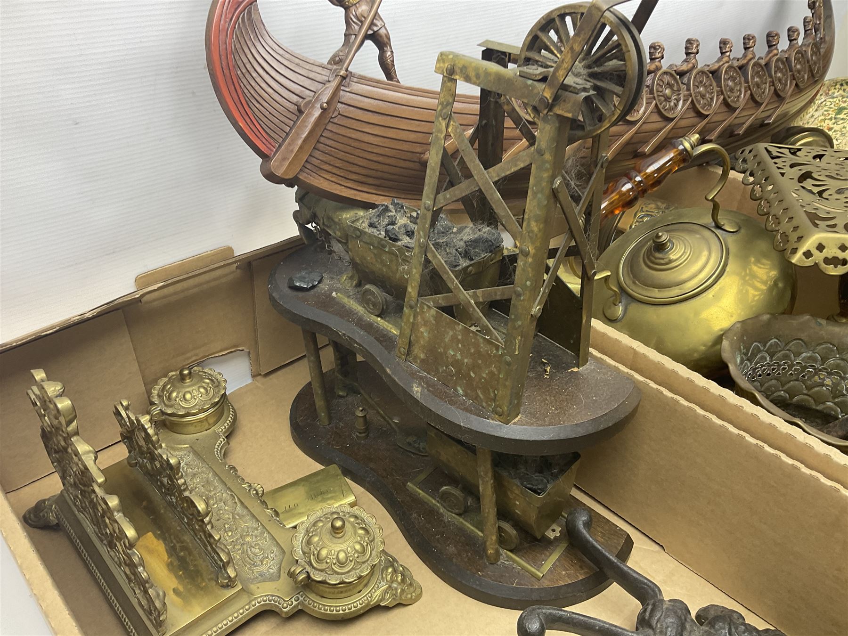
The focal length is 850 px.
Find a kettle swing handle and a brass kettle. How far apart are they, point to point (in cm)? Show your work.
Kettle swing handle: at (719, 223), depth: about 70.6 cm
Brass kettle: at (693, 280), depth: about 67.6 cm
Gap across the image: about 5.8 cm
Depth gap = 70.6 - 67.6 = 3.0 cm
Straight-line distance = sqrt(gap across the image^2 + depth gap^2) = sqrt(5.8^2 + 3.0^2) = 6.5 cm
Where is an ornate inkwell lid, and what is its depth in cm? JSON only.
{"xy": [336, 546], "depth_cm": 59.2}
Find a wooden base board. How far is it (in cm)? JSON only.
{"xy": [424, 517], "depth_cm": 66.3}
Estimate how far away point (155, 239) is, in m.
0.715
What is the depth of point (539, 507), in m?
0.595
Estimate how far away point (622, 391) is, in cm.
57.2
